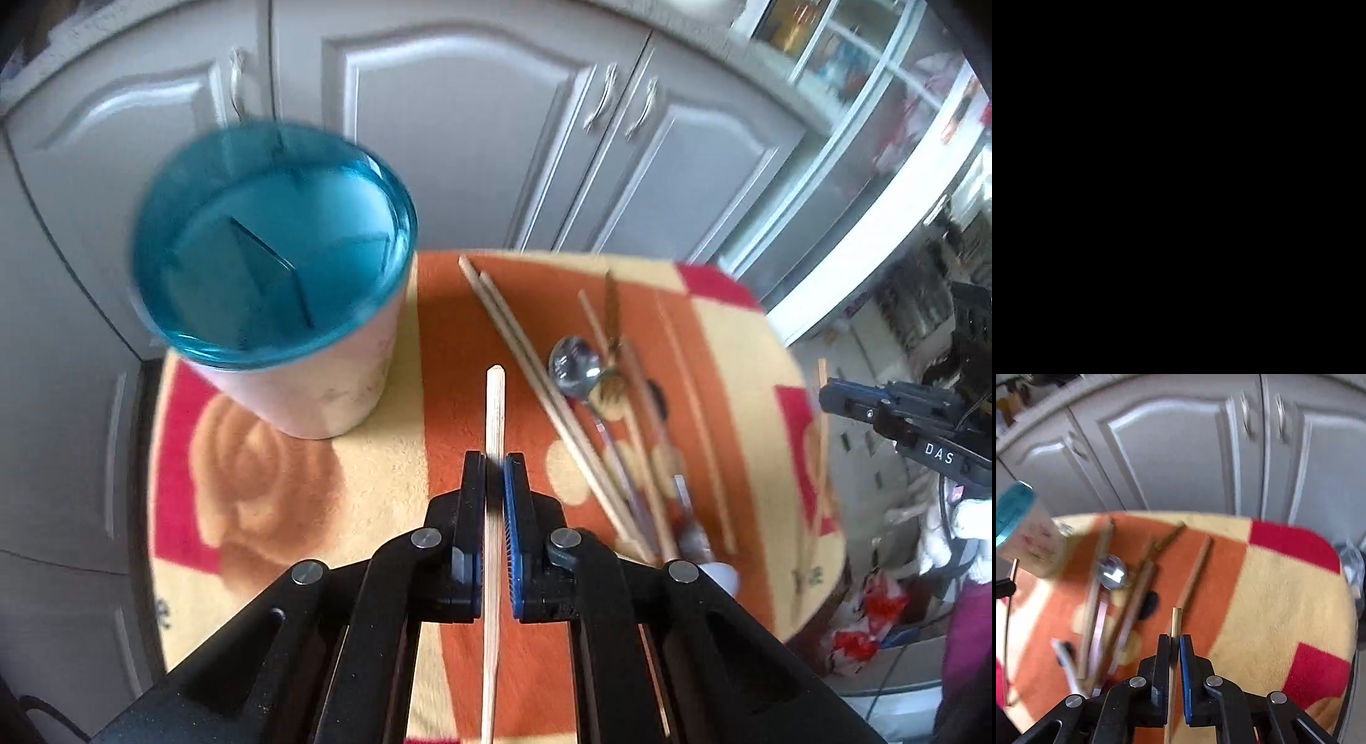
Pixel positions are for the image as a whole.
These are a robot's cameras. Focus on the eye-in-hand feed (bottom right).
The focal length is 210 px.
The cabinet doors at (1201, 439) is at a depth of 417 mm.
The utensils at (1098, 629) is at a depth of 223 mm.
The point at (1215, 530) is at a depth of 273 mm.
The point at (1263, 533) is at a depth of 254 mm.
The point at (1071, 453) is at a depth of 498 mm.
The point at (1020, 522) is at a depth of 218 mm.
